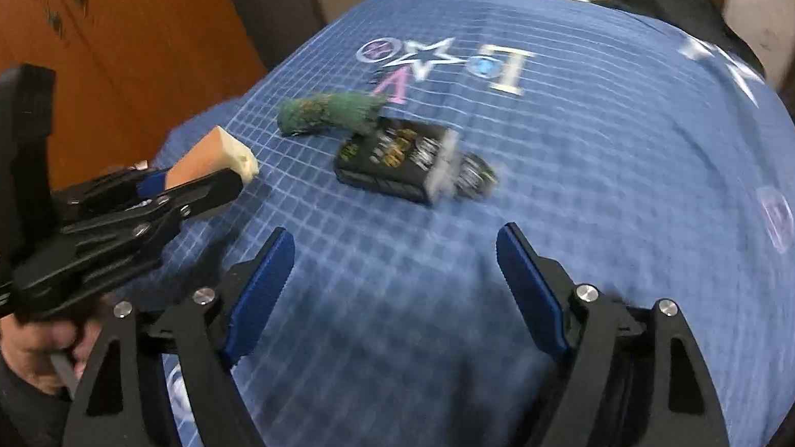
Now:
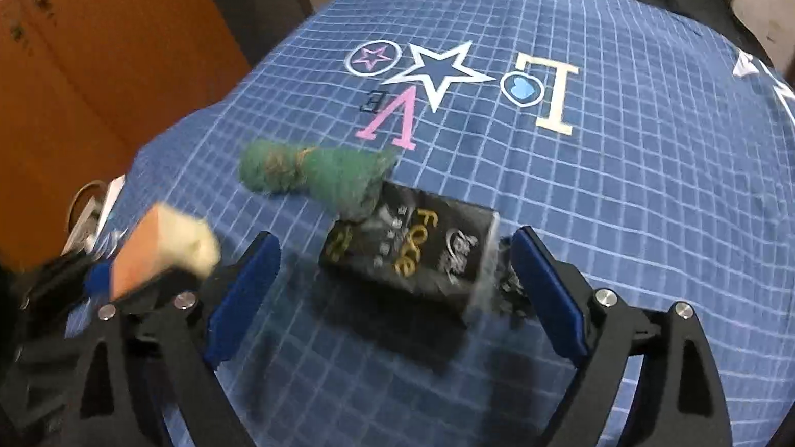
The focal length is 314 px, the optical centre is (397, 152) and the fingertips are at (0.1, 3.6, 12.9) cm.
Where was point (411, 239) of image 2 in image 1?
[396, 140]
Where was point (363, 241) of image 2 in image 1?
[363, 149]
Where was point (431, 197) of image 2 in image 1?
[411, 122]
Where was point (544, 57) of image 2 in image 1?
[505, 46]
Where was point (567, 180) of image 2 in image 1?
[515, 121]
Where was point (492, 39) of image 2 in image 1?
[467, 35]
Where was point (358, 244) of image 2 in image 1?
[360, 151]
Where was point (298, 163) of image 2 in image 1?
[324, 102]
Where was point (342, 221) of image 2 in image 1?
[351, 140]
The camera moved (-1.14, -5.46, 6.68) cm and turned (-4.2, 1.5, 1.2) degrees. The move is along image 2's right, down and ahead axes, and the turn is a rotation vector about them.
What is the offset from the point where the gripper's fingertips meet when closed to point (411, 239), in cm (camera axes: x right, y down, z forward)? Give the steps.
Match in image 1: (396, 140)
Lens distortion: small
Corrected for the turn = (396, 140) rotated by (4.2, -1.5, -1.2) degrees = (387, 117)
Parallax in y = 117 - 239 = -122 px
Pixels from centre = 117 - 152 = -35 px
Depth = (focal length * move down - pixels from centre * move ahead) / parallax = (314 * (-5.46) - (-35) * 6.68) / (-122) = (-1714.44 - (-233.8)) / (-122) = -1480.64 / (-122) = 12.1 cm
Right of the camera = (x - centre x) * depth / focal length = (411 - 397) * 12.1 / 314 = 0.5 cm
Down from the camera = (y - centre y) * depth / focal length = (239 - 152) * 12.1 / 314 = 3.4 cm
Offset = (right, down, depth) - fingertips = (0.5, 3.4, 12.1) - (0.1, 3.6, 12.9) = (0.4, -0.2, -0.8) cm
Between the fingers? yes
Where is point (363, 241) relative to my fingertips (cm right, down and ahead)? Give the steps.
Match in image 1: (363, 149)
Lens distortion: small
Corrected for the turn = (363, 149) rotated by (4.2, -1.5, -1.2) degrees = (354, 127)
Parallax in y = 127 - 241 = -114 px
Pixels from centre = 127 - 152 = -25 px
Depth = (focal length * move down - pixels from centre * move ahead) / parallax = (314 * (-5.46) - (-25) * 6.68) / (-114) = (-1714.44 - (-167)) / (-114) = -1547.44 / (-114) = 13.6 cm
Right of the camera = (x - centre x) * depth / focal length = (363 - 397) * 13.6 / 314 = -1.5 cm
Down from the camera = (y - centre y) * depth / focal length = (241 - 152) * 13.6 / 314 = 3.9 cm
Offset = (right, down, depth) - fingertips = (-1.5, 3.9, 13.6) - (0.1, 3.6, 12.9) = (-1.6, 0.3, 0.7) cm
Between the fingers? yes
